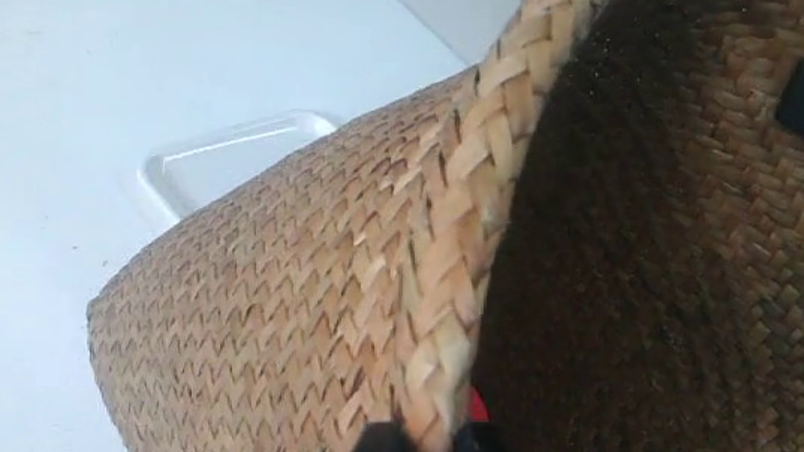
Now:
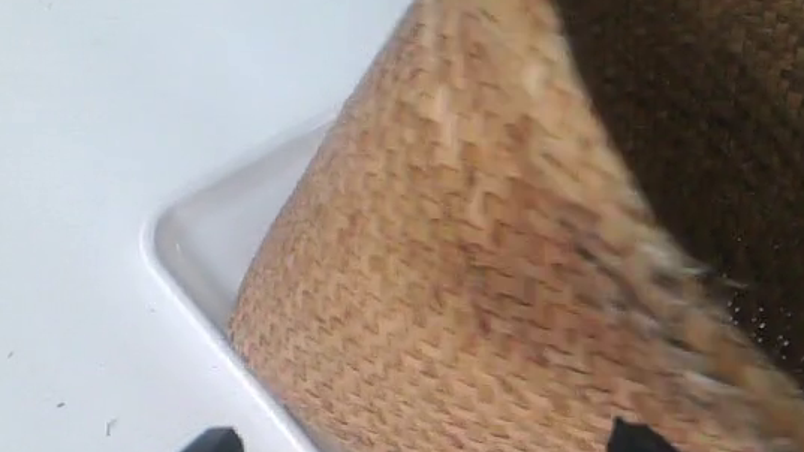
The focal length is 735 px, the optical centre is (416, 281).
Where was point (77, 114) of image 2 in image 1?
[103, 109]
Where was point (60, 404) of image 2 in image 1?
[73, 256]
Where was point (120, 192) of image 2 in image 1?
[126, 151]
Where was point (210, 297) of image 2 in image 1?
[178, 211]
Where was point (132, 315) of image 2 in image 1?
[125, 215]
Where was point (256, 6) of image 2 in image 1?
[230, 66]
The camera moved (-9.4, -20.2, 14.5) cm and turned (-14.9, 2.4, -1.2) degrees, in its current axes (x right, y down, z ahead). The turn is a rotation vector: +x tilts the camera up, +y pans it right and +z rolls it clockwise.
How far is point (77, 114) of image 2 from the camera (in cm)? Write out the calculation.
In image 1: (103, 109)
Lens distortion: small
Corrected for the turn = (103, 109) rotated by (14.9, -2.4, 1.2) degrees = (36, -125)
Parallax in y = -125 - 114 = -239 px
Pixels from centre = -125 - 281 = -406 px
Depth = (focal length × move down - pixels from centre × move ahead) / parallax = (735 × (-20.2) - (-406) × 14.5) / (-239) = (-14847 - (-5887)) / (-239) = -8960 / (-239) = 37.5 cm
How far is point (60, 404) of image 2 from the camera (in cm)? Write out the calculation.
In image 1: (73, 256)
Lens distortion: small
Corrected for the turn = (73, 256) rotated by (14.9, -2.4, 1.2) degrees = (20, 47)
Parallax in y = 47 - 404 = -357 px
Pixels from centre = 47 - 281 = -234 px
Depth = (focal length × move down - pixels from centre × move ahead) / parallax = (735 × (-20.2) - (-234) × 14.5) / (-357) = (-14847 - (-3393)) / (-357) = -11454 / (-357) = 32.1 cm
